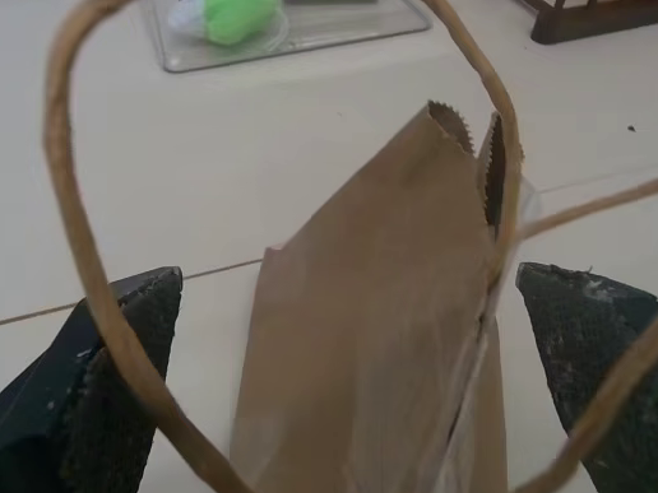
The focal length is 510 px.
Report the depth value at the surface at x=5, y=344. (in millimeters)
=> 233 millimeters
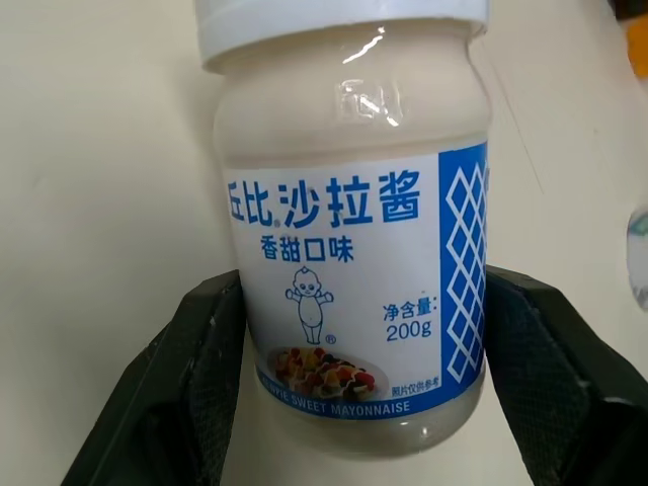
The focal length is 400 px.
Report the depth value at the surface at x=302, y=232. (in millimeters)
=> 68 millimeters
